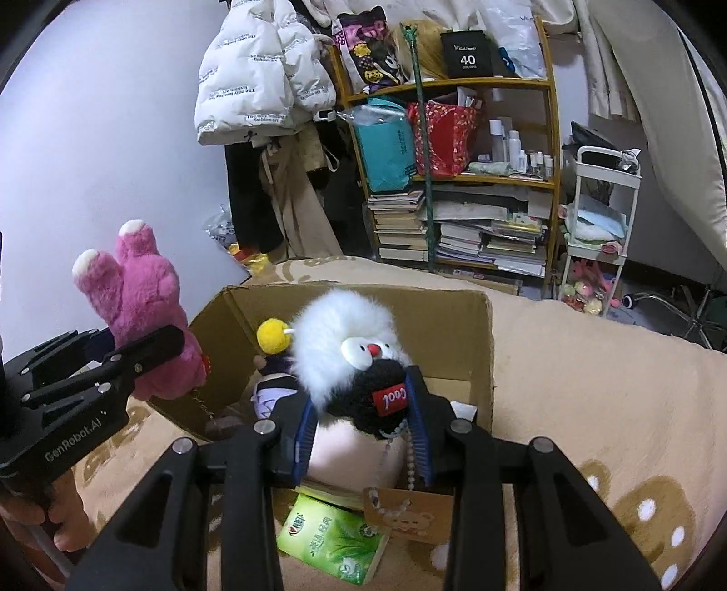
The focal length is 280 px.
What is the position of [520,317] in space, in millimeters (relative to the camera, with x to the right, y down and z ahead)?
(196, 18, 307)

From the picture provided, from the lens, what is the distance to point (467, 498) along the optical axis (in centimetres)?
4.8

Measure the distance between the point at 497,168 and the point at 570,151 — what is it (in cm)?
27.4

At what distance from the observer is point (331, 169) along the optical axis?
1.031 meters

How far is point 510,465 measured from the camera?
0.199 feet

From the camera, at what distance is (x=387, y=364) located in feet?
0.339

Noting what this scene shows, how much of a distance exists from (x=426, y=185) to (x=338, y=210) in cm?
44.2

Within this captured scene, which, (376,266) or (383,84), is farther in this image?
(383,84)

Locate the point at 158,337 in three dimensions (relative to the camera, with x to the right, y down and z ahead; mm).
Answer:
(-111, 19, 124)

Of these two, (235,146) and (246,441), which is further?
(235,146)

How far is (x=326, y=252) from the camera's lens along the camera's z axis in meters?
1.146

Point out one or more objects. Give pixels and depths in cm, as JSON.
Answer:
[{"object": "small purple plush", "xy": [272, 391], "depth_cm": 21.3}, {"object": "green tissue pack", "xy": [331, 541], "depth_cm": 14.0}]

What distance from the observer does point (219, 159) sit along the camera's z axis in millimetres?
1015

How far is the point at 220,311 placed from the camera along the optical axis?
258mm

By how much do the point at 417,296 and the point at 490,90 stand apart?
1073 mm

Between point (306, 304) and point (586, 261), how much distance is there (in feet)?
3.571

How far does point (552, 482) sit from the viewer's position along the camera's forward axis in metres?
0.047

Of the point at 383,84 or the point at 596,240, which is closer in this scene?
the point at 596,240
